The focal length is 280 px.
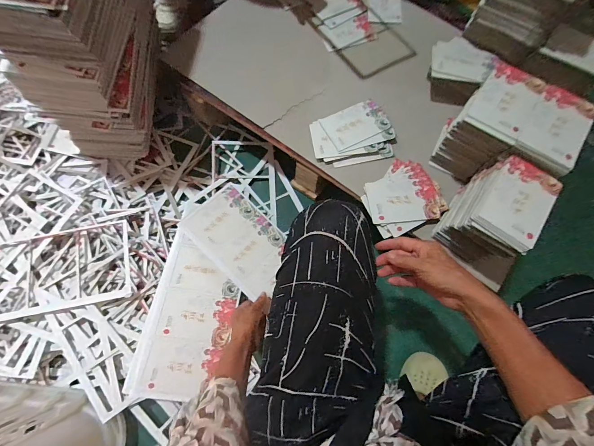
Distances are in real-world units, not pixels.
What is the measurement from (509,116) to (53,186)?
0.94m

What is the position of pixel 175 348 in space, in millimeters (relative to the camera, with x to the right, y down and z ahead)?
(-239, 245, 554)

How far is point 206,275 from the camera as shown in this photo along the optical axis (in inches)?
24.01

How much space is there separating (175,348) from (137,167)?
0.48 m

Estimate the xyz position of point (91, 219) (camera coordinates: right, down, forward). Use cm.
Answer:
(-45.9, -0.7, 63.1)

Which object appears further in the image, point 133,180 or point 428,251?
point 133,180

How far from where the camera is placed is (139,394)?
1.696 feet

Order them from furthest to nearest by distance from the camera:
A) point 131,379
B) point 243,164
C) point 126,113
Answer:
point 243,164, point 126,113, point 131,379

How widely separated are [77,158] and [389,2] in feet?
3.02

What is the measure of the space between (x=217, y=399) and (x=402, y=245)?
331 millimetres

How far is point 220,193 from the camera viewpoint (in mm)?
670

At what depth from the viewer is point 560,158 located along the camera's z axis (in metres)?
0.43

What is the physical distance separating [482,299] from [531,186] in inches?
9.43

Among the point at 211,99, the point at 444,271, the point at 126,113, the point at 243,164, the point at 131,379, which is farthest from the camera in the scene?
the point at 243,164

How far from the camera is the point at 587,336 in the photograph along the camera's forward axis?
335mm

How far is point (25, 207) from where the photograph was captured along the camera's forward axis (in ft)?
2.08

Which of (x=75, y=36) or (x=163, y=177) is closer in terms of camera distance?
(x=75, y=36)

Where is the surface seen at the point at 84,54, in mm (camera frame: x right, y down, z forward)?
(-364, -289, 484)

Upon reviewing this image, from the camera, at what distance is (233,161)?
0.76m

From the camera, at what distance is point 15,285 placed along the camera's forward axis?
22.72 inches

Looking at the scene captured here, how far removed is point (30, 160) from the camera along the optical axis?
71.9cm

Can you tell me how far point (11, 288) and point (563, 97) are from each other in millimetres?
1091

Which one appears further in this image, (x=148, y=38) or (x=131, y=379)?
(x=148, y=38)
